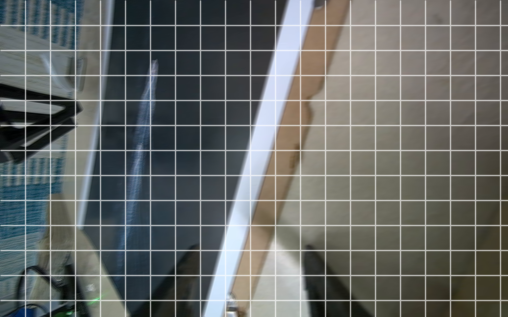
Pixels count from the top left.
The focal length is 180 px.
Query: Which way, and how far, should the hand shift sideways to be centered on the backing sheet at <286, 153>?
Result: right: 2.2 cm
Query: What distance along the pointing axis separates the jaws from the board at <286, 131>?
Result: ~3.9 cm
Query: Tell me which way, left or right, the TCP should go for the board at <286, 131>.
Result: right
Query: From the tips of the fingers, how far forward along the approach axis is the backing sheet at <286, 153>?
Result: ~3.4 cm
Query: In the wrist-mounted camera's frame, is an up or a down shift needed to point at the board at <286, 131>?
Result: up
